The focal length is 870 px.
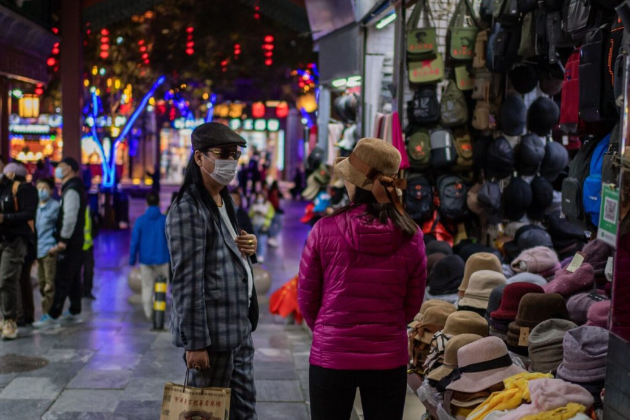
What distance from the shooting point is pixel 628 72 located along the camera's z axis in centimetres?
320

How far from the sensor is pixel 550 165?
304 inches

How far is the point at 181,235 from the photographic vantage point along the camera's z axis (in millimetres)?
4441

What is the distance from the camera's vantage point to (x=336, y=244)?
3.69 m

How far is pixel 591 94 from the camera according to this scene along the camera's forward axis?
4.24m

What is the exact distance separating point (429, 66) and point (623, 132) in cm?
471

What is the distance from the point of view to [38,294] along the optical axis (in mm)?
12753

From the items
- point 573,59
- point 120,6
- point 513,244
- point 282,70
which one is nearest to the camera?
point 573,59

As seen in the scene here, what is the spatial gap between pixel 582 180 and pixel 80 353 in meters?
5.82

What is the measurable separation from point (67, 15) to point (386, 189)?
13539 mm

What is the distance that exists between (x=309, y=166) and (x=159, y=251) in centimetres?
294

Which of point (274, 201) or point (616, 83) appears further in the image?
point (274, 201)

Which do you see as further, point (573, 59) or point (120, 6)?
point (120, 6)

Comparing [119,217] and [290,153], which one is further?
[290,153]

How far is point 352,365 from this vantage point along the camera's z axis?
3.65 meters

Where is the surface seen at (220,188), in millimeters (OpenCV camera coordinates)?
(-513, -117, 4753)

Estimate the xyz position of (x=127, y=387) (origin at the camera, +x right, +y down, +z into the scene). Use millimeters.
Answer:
(-1597, 1512, 7424)

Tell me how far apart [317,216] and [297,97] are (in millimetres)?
28369

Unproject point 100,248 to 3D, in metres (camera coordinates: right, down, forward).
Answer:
(-4.57, 0.83, 18.65)

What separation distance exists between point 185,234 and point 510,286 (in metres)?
1.84

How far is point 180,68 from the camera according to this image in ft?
94.9

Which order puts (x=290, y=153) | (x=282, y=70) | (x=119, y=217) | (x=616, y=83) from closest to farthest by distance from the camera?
(x=616, y=83), (x=119, y=217), (x=282, y=70), (x=290, y=153)

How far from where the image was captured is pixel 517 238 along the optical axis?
7.38 m
